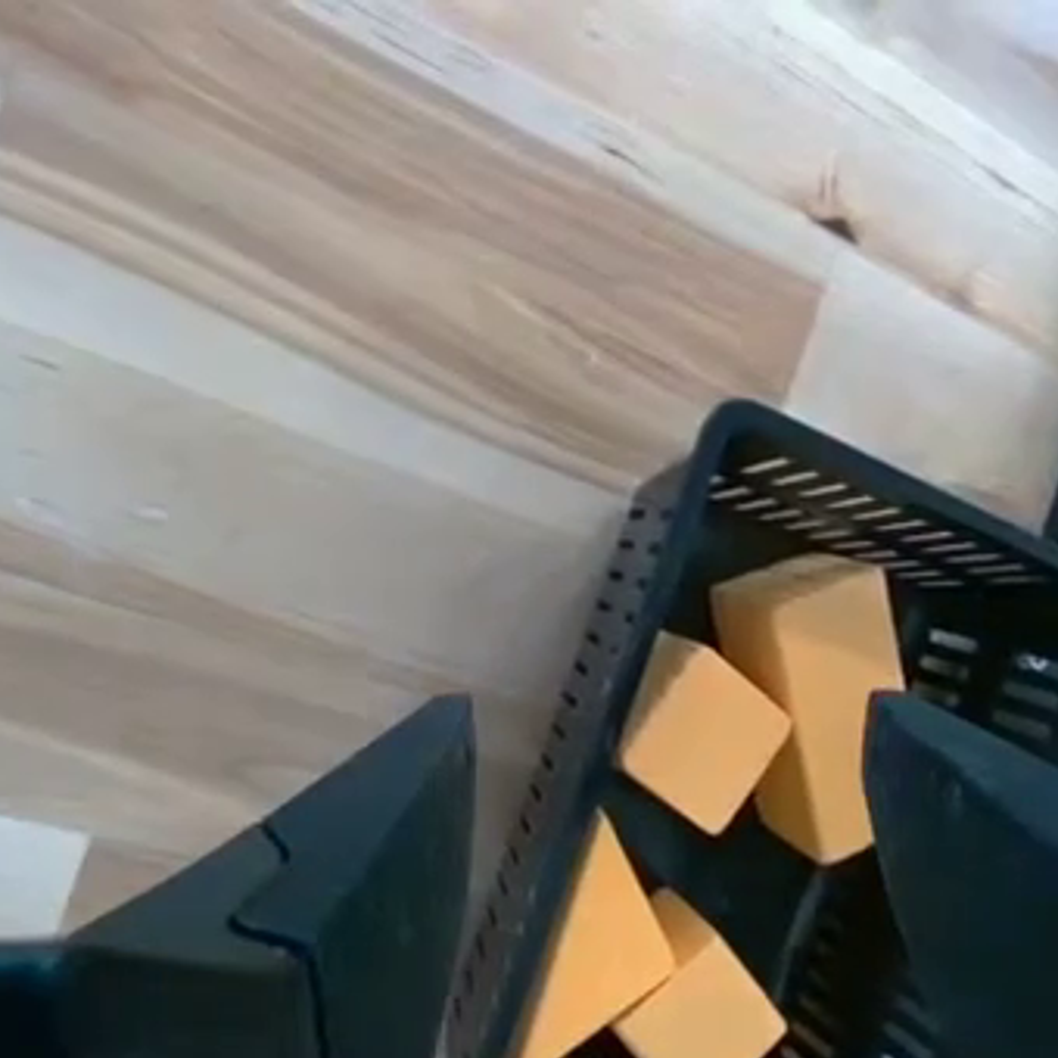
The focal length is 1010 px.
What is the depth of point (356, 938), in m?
0.067
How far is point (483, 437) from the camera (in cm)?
21.8
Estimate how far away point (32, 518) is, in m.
0.188
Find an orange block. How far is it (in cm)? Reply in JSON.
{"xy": [701, 1031], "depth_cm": 21.4}
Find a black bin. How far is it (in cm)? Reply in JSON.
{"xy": [1012, 620], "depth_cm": 24.0}
